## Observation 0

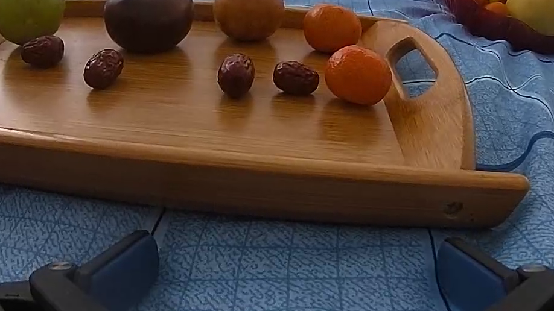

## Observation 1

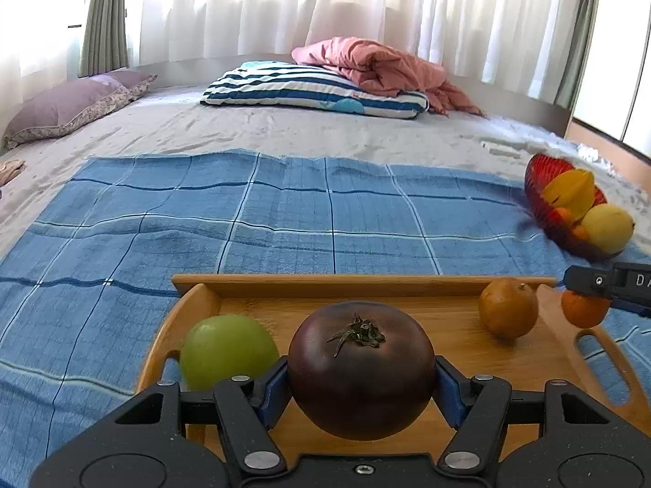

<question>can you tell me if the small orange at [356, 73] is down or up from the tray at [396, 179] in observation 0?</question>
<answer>up</answer>
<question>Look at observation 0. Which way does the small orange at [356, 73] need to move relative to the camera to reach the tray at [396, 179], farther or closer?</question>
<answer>closer</answer>
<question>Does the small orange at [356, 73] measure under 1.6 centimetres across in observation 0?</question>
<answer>No</answer>
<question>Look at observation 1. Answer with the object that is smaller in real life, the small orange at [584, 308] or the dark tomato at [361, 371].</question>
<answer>small orange</answer>
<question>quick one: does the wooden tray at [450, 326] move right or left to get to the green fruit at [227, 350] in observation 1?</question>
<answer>left</answer>
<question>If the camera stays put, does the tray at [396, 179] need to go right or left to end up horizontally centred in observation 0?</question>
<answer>left</answer>
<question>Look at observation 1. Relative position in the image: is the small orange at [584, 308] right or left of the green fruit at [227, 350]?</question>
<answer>right</answer>
